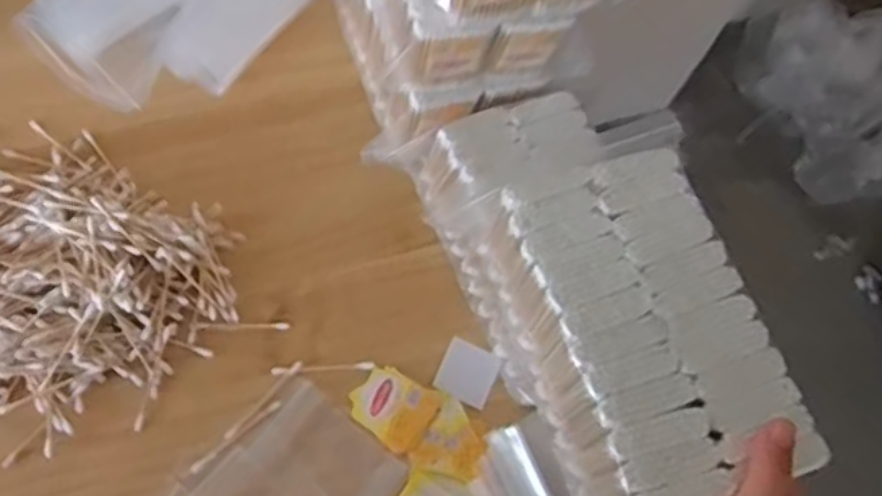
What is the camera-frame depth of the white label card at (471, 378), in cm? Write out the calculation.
Opposite edges: (479, 346), (454, 399)
True size across the view ≈ 4.3 cm
Apparent size = √((479 − 454)² + (399 − 346)²) = 59 px
Focal length ≈ 810 px
Distance = focal length × true size ÷ apparent size = 810 × 4.3 ÷ 59 = 59.0 cm
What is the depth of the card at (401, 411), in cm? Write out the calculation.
Opposite edges: (356, 387), (421, 440)
True size across the view ≈ 6.0 cm
Apparent size = √((421 − 356)² + (440 − 387)²) = 84 px
Distance = focal length × true size ÷ apparent size = 810 × 6.0 ÷ 84 = 57.9 cm
